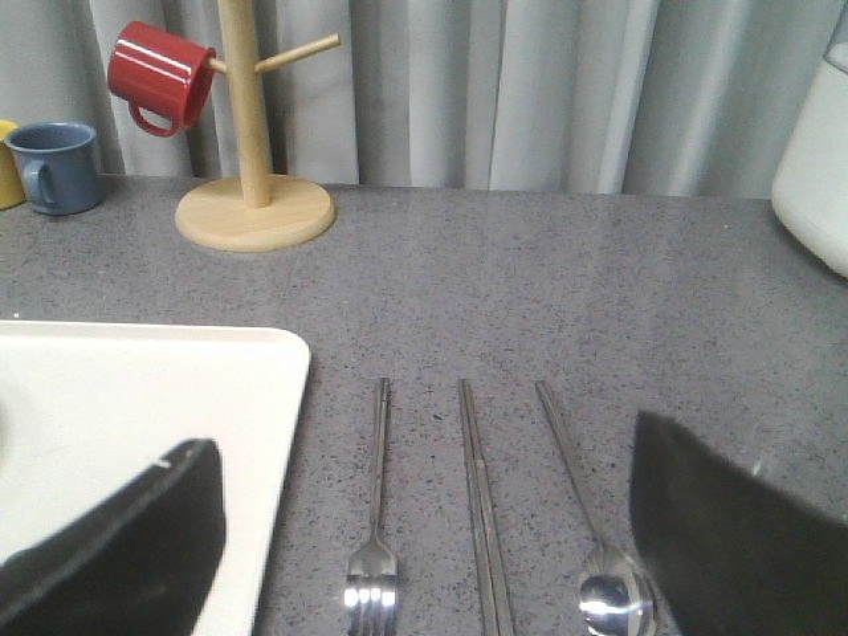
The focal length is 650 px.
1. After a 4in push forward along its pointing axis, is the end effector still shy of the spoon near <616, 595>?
yes
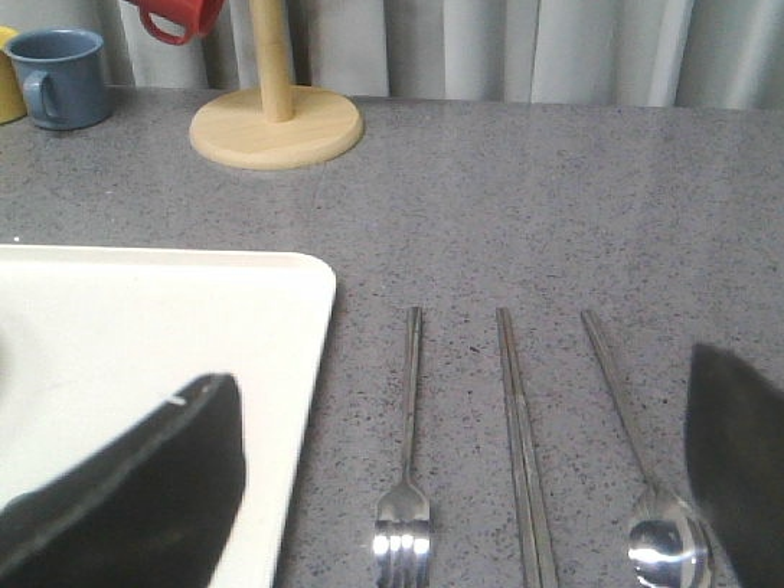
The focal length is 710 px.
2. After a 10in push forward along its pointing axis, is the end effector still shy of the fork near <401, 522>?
no
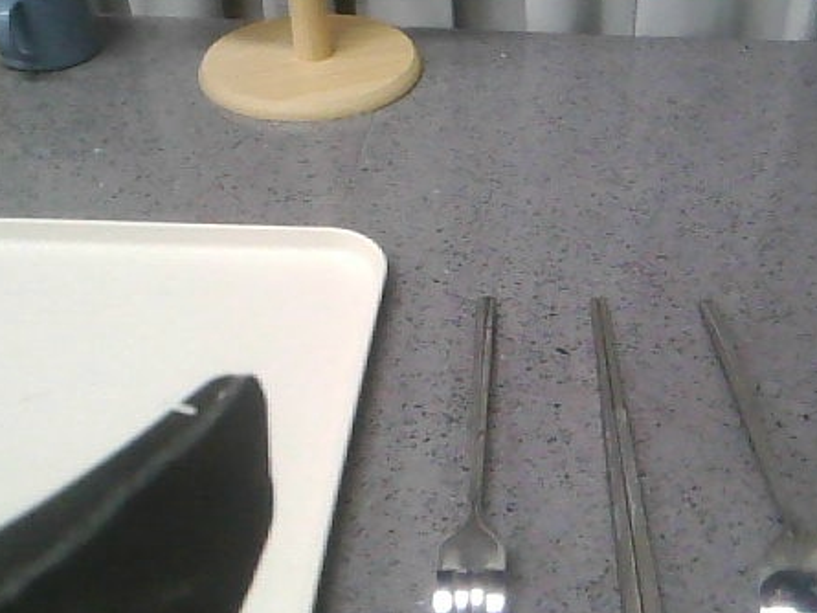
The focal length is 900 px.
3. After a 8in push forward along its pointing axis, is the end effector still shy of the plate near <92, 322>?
yes
